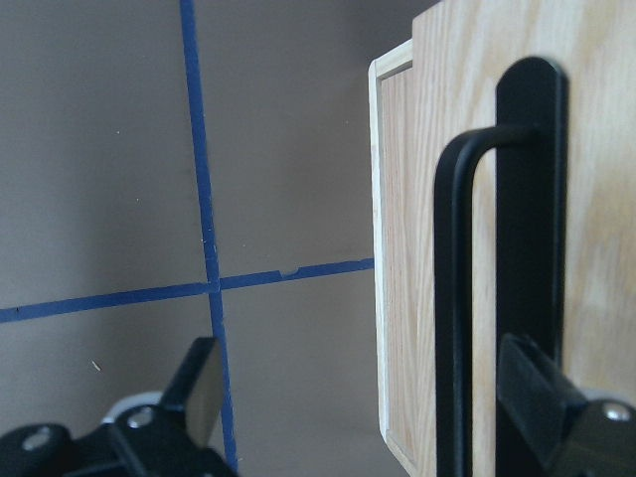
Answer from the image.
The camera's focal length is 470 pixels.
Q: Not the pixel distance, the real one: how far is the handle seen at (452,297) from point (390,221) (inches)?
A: 8.7 inches.
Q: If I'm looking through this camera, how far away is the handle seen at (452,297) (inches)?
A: 5.7 inches.
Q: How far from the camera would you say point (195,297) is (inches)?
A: 14.0 inches.
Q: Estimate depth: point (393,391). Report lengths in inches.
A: 15.3 inches.
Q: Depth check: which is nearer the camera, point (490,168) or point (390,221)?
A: Point (490,168).
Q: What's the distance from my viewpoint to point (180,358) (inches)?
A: 14.2 inches.
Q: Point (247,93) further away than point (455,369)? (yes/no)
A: Yes.
